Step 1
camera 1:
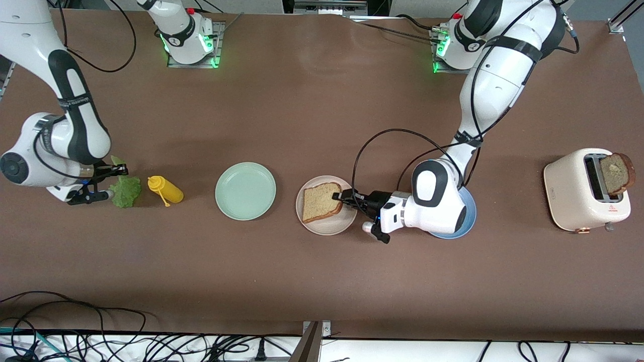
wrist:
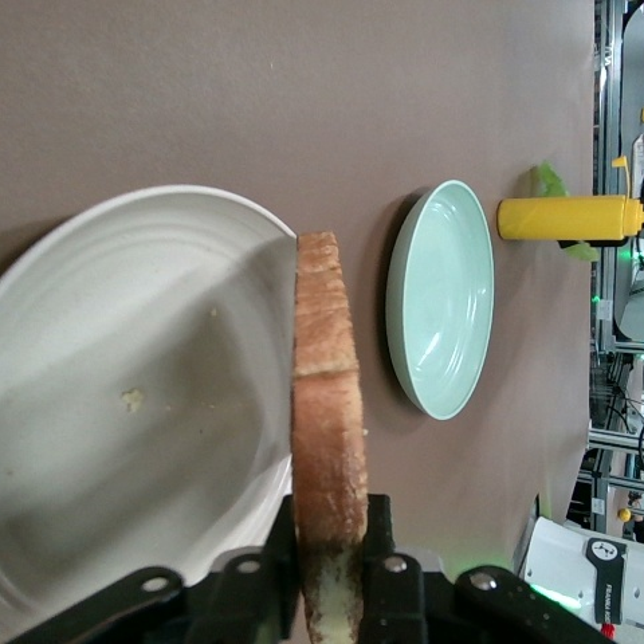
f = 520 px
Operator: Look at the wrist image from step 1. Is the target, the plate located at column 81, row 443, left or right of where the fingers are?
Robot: Left
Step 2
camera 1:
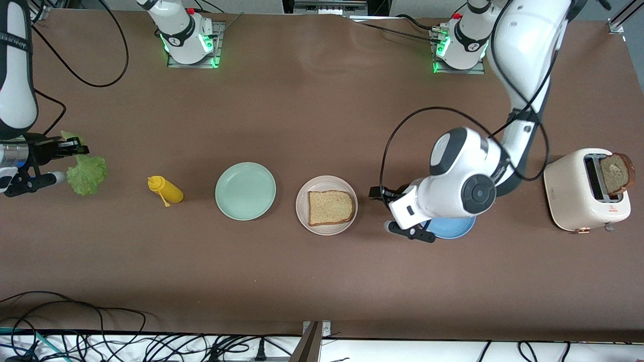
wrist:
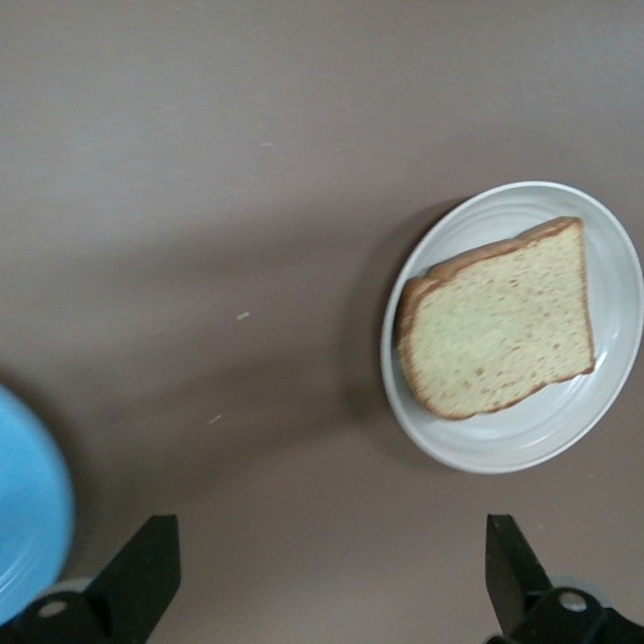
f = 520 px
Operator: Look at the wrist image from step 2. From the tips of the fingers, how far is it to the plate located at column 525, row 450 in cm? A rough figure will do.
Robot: About 25 centimeters
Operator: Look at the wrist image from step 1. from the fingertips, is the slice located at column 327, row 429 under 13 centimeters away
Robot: Yes
